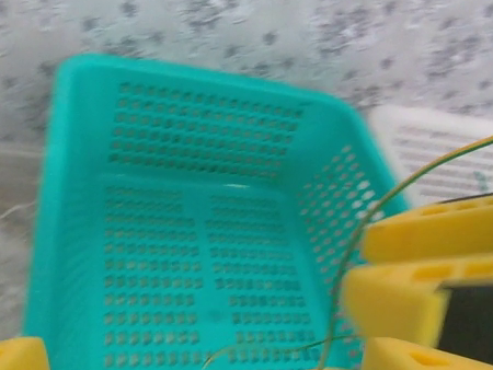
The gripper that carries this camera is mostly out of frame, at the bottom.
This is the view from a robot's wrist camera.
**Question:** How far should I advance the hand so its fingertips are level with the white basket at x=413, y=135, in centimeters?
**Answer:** Something like 34.8 centimeters.

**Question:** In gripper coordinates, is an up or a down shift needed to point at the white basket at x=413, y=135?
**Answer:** You'd move down.

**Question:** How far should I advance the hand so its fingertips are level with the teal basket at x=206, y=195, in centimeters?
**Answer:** Something like 30.6 centimeters.

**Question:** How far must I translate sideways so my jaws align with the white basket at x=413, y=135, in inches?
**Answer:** I'd say 8.3 inches right.

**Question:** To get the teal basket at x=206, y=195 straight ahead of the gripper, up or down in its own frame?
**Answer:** It's down in the gripper's frame.

